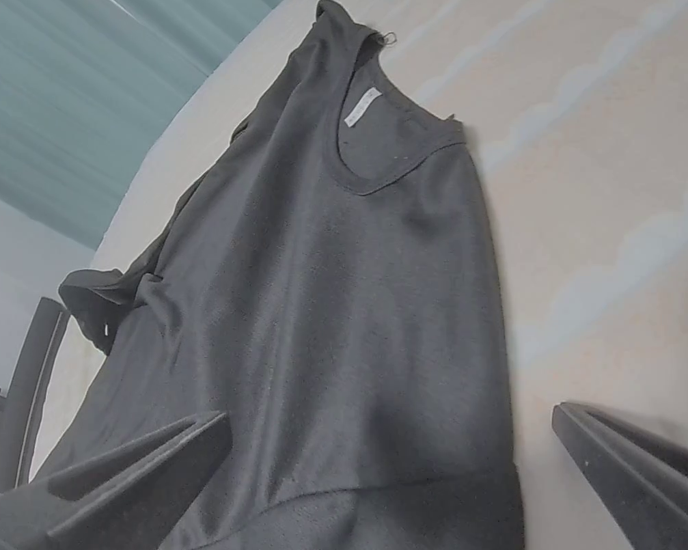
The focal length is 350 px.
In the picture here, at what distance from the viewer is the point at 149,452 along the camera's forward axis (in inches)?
2.81

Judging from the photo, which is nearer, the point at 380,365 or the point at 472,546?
the point at 472,546

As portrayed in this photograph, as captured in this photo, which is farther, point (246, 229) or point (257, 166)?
point (257, 166)

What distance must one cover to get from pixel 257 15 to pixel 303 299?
5.247 ft

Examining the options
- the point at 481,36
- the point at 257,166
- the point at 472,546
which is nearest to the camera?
the point at 472,546

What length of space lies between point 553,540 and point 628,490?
0.112ft

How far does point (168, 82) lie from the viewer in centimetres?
145.8

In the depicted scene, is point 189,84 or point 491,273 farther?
point 189,84

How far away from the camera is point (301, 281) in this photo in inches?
7.14

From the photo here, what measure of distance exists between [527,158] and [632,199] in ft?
0.150

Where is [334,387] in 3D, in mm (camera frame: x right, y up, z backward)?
(-4, -45, -141)

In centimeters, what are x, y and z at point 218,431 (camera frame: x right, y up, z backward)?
(-3.5, -4.3, -9.2)

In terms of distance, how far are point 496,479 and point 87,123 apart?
219.1 cm

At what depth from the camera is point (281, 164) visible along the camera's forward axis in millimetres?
248

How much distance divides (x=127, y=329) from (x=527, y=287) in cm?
41.0

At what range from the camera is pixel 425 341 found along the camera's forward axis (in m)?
0.122

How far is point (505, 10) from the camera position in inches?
6.64

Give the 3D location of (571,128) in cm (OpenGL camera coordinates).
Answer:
(8.8, 5.6, -11.3)

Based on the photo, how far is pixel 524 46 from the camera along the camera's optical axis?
0.147m

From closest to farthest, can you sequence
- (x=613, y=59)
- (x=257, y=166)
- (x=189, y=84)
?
(x=613, y=59), (x=257, y=166), (x=189, y=84)

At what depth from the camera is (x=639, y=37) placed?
0.329 ft

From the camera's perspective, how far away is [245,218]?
0.230 m
